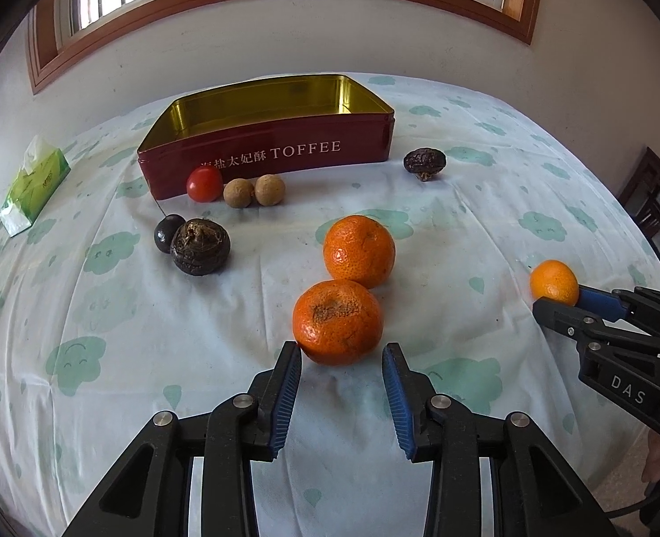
[request] Depth check: which is nearer the camera, the dark wrinkled fruit at (200, 246) or the tomato at (205, 183)?
[reply] the dark wrinkled fruit
[request] Under 10 cm from the camera, the cherry at (166, 240)?
[reply] no
[request] What depth would a depth sensor at the camera report for the toffee tin at (268, 155)?
[reply] 21.3 cm
[request] What's the distance to the blemished orange at (337, 322) from the camera position?
[reply] 11.2 cm
[request] What's the spatial distance between the toffee tin at (268, 155) and the tomato at (205, 183)?
[reply] 5.9 cm
